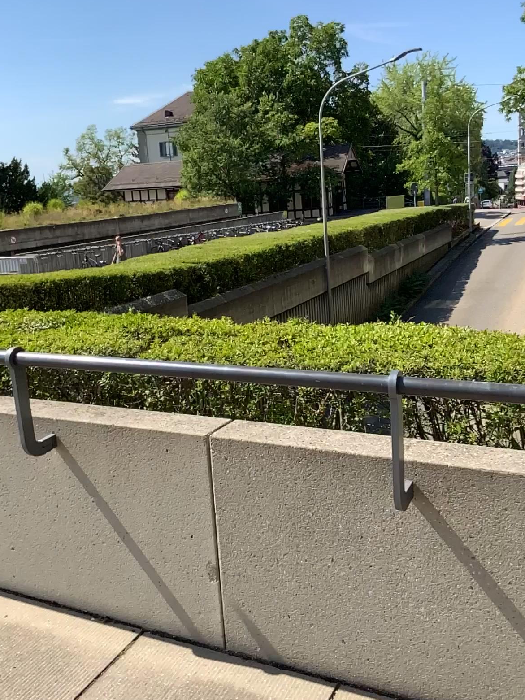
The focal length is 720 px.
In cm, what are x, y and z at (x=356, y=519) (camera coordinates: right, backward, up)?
(28, -220, -51)

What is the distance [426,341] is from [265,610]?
1454mm

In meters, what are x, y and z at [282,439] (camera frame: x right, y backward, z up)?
(0.06, -2.28, -0.28)

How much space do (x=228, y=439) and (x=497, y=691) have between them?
1.07 m

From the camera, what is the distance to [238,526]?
2.40 m

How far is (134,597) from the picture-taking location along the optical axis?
8.86 feet

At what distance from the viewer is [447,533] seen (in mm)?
2083

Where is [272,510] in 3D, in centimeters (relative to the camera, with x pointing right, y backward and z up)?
(3, -233, -51)

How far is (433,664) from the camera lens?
2218 mm

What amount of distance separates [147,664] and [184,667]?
13 cm

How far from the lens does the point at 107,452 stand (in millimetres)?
2585

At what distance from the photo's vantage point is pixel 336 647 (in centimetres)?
236

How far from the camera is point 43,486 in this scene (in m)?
2.77

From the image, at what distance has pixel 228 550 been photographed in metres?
2.44

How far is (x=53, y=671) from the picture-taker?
2453 millimetres

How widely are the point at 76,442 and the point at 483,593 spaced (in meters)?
1.47
